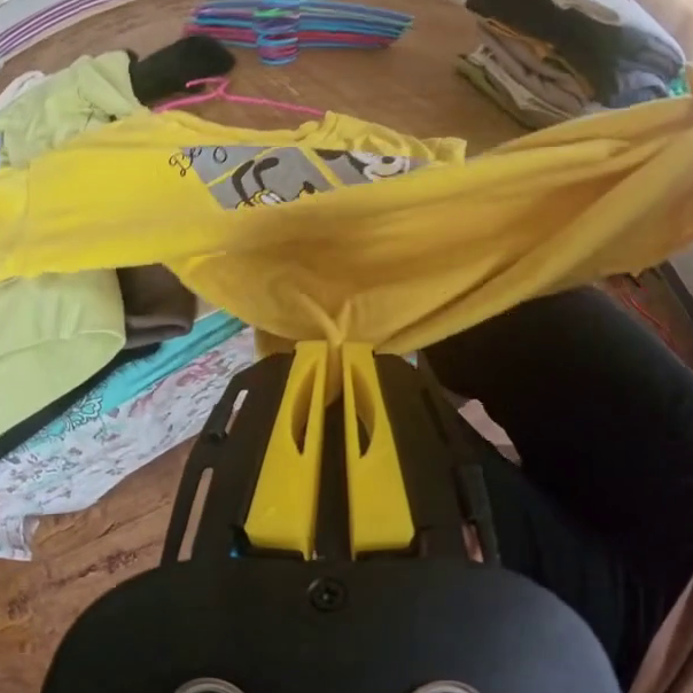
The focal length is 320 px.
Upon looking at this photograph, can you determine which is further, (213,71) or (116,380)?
(213,71)

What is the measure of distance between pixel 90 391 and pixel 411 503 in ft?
0.976

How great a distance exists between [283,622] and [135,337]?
0.805ft

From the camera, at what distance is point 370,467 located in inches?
2.97

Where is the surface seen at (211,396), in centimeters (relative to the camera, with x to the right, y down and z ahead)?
(-19.9, 7.5, 45.2)

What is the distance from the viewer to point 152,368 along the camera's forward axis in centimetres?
25.7

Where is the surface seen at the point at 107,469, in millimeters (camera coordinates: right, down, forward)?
(-382, 200, 413)

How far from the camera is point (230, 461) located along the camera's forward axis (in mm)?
75

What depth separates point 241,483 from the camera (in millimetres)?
70

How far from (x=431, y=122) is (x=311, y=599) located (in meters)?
0.566

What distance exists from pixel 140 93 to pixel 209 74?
127 millimetres

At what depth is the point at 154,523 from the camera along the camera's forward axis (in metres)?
0.681

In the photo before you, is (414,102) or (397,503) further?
(414,102)

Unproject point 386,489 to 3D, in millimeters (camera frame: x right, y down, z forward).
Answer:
(9, 33, 71)

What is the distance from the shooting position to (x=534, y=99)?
1.455 ft

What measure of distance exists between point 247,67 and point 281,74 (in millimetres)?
81

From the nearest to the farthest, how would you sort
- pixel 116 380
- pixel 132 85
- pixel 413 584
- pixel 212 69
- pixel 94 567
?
pixel 413 584 → pixel 116 380 → pixel 132 85 → pixel 212 69 → pixel 94 567

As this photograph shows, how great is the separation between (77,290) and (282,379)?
0.223m

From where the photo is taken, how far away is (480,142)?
0.425 metres

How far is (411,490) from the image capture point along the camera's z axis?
7.0 centimetres

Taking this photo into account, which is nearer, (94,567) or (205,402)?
(205,402)

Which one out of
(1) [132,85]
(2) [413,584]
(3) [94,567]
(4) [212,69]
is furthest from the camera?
(3) [94,567]

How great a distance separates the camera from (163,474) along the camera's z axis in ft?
2.396
